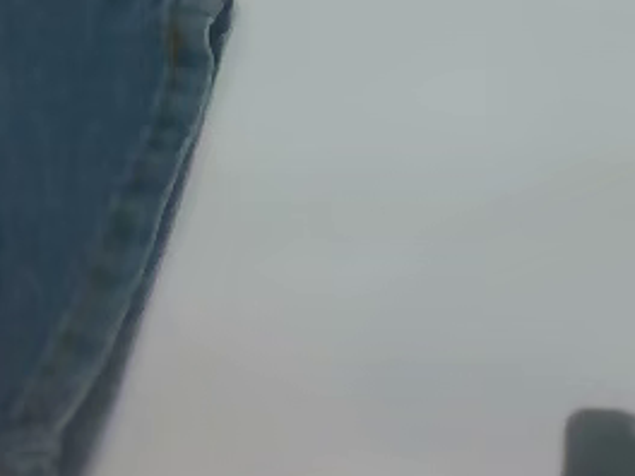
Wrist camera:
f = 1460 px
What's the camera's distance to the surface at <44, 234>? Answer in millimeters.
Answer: About 478 mm.
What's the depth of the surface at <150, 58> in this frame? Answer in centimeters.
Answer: About 50.9 cm.
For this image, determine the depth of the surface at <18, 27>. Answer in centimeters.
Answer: About 52.0 cm.
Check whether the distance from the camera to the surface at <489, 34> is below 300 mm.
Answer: No.
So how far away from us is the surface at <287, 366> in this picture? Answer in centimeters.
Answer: About 45.1 cm.
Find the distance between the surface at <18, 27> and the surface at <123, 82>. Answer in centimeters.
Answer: About 4.6 cm.
